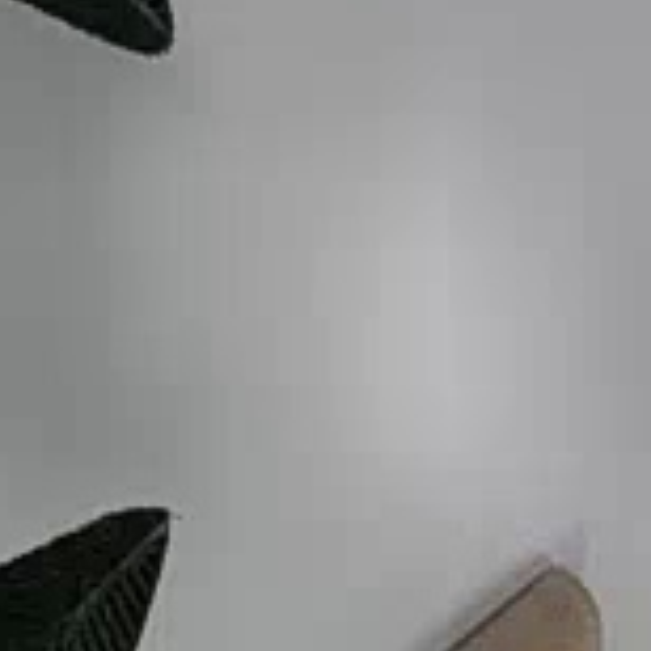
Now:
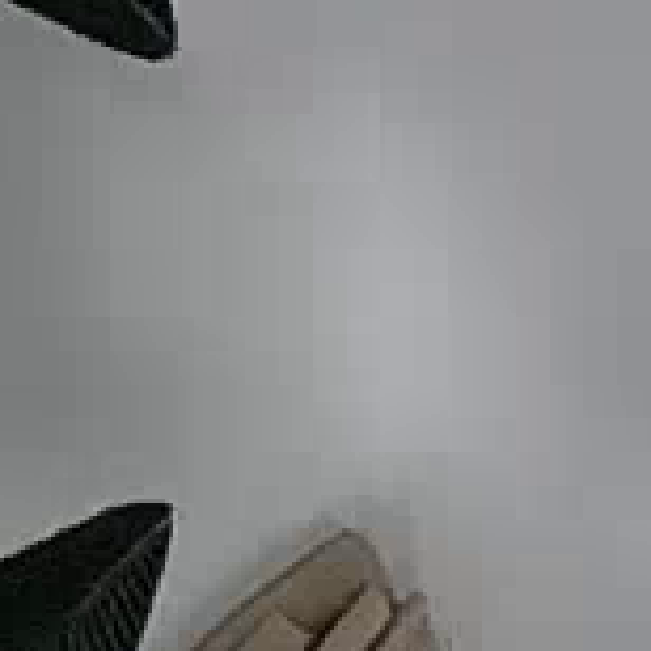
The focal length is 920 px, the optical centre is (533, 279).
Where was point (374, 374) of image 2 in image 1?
[385, 449]
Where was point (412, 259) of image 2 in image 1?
[428, 330]
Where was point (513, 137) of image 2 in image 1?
[540, 201]
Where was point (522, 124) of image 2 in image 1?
[550, 188]
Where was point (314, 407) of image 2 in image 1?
[319, 485]
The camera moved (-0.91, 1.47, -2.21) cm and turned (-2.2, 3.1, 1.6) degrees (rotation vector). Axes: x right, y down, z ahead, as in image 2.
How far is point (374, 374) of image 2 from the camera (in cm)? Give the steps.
Match in image 1: (385, 449)
Lens distortion: small
With the camera's turn undone = (385, 449) rotated by (2.2, -3.1, -1.6) degrees = (339, 419)
Parallax in y = 419 - 374 = 45 px
Pixels from centre = 419 - 279 = 140 px
Depth = (focal length * move down - pixels from centre * move ahead) / parallax = (920 * 1.47 - 140 * (-2.21)) / 45 = (1352.4 - (-309.4)) / 45 = 1661.8 / 45 = 36.9 cm
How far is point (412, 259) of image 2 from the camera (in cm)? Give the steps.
Match in image 1: (428, 330)
Lens distortion: small
With the camera's turn undone = (428, 330) rotated by (2.2, -3.1, -1.6) degrees = (378, 299)
Parallax in y = 299 - 259 = 40 px
Pixels from centre = 299 - 279 = 20 px
Depth = (focal length * move down - pixels from centre * move ahead) / parallax = (920 * 1.47 - 20 * (-2.21)) / 40 = (1352.4 - (-44.2)) / 40 = 1396.6 / 40 = 34.9 cm
